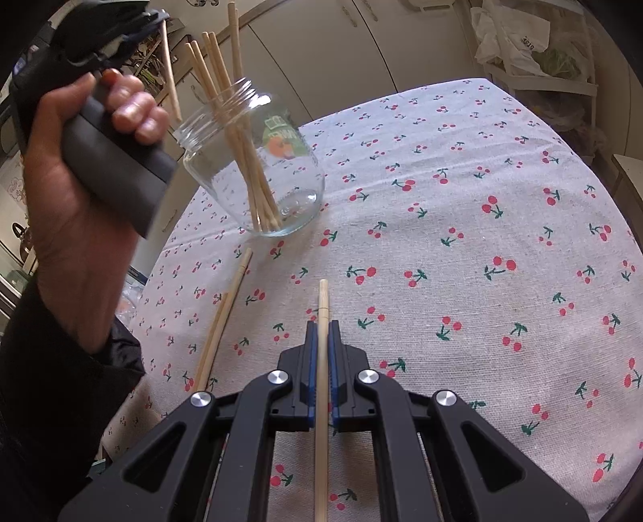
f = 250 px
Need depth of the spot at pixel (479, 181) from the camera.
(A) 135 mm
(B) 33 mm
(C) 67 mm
A
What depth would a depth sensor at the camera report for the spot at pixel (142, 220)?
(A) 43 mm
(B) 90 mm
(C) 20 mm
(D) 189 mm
B
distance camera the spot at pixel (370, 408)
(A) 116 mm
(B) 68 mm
B
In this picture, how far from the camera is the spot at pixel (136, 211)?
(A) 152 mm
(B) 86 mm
B
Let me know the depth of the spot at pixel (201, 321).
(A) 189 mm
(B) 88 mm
A
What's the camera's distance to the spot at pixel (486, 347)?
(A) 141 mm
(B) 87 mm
B
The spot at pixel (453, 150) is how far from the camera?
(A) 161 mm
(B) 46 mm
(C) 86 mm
A
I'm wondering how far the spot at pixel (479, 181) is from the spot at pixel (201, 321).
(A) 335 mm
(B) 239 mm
B
